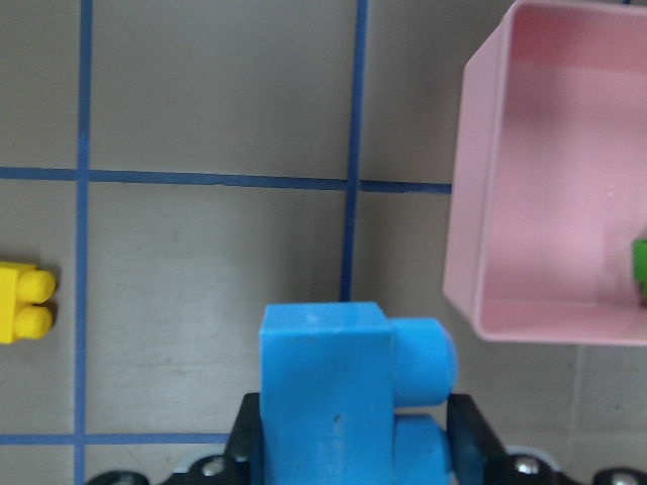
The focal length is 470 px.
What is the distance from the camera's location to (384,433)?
132 mm

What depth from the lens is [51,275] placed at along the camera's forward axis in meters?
0.411

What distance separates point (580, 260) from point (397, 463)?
393mm

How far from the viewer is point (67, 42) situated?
0.403m

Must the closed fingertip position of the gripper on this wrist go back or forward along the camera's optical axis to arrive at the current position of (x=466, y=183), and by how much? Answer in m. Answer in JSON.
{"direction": "forward", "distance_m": 0.239}

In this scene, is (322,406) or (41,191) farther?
(41,191)

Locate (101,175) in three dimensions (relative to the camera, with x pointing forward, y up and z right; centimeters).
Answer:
(41.3, 6.1, -19.8)

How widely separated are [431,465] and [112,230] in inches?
14.43

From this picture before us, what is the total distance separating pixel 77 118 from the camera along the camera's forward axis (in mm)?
408

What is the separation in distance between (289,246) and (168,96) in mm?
170

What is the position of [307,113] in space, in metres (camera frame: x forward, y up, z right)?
(0.425, 0.119, -0.017)

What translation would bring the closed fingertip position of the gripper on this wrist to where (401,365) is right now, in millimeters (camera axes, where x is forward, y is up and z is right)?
(-25, 23, 9)

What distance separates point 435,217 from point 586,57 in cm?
18.7

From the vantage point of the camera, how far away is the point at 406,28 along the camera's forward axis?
427mm

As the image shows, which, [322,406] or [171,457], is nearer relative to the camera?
[322,406]

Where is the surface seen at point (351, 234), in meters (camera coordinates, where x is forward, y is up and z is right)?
(0.436, 0.009, 0.023)

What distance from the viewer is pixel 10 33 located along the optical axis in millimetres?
398

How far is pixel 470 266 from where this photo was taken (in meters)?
0.374

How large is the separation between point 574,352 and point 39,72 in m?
0.558

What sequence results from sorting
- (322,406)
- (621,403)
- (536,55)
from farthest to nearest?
(621,403)
(536,55)
(322,406)

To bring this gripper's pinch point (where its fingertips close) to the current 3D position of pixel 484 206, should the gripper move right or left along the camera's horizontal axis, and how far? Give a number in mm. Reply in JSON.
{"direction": "right", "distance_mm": 107}

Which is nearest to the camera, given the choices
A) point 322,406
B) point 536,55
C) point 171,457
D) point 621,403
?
point 322,406

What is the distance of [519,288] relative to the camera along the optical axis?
0.452 meters

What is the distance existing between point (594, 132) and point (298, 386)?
1.438ft

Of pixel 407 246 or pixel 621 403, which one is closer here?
pixel 407 246

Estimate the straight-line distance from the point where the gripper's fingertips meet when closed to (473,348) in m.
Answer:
0.324

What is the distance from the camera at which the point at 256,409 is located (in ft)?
0.457
